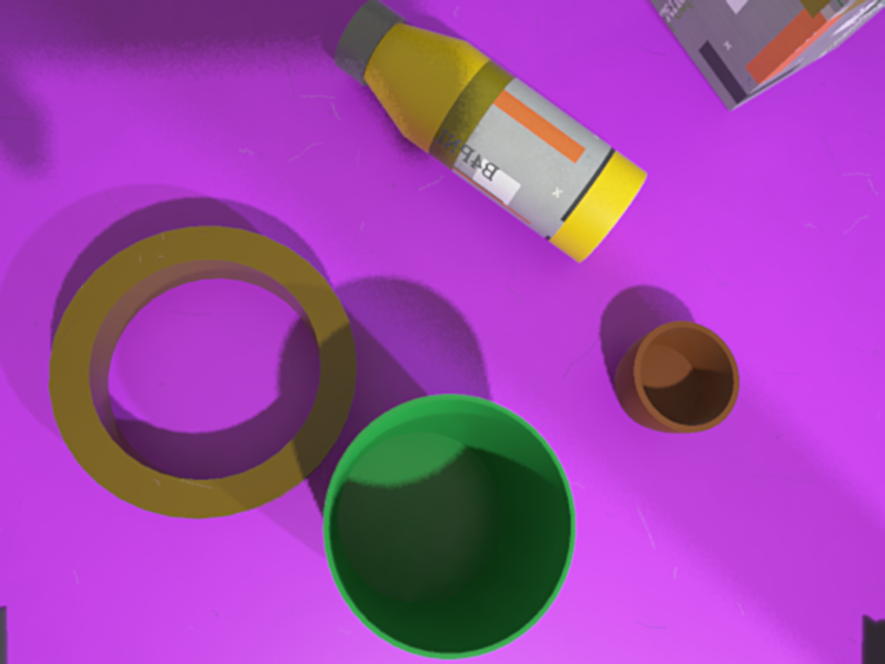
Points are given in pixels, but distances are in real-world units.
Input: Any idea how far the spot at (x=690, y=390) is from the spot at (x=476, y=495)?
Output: 10 centimetres.
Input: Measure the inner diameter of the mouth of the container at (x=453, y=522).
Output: 7 centimetres.
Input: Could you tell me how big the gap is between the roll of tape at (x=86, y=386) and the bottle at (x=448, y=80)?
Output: 7 centimetres.
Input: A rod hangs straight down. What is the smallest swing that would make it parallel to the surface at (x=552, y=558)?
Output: 1 deg.
